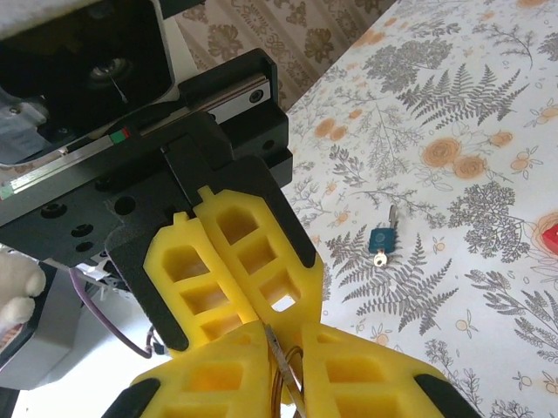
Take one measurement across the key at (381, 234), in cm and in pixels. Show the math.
Physical span ≈ 2.5 cm
Endpoints: (370, 234), (395, 236)
Span in pixels = sqrt((395 - 370)^2 + (236 - 234)^2) = 25 px
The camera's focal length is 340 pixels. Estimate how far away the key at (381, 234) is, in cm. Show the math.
Distance from the camera = focal length * physical span / span in pixels = 340 * 2.5 / 25 = 34.0 cm
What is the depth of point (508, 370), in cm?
23.1
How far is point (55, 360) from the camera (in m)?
0.68
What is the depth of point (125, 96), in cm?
7.7
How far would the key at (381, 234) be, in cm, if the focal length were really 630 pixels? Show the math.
Distance from the camera = focal length * physical span / span in pixels = 630 * 2.5 / 25 = 63.0 cm
